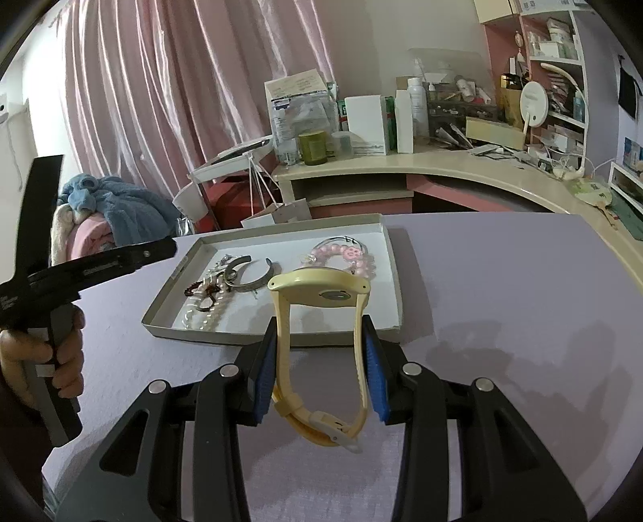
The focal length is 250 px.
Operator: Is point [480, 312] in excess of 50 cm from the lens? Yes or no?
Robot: no
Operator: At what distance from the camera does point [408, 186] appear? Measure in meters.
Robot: ~0.665 m
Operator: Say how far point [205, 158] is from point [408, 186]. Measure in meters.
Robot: ~0.851 m
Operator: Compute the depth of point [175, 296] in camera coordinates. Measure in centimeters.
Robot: ~30.3 cm
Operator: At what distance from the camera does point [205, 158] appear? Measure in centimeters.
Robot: ~95.1 cm
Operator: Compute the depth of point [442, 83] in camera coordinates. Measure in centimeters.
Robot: ~64.7 cm
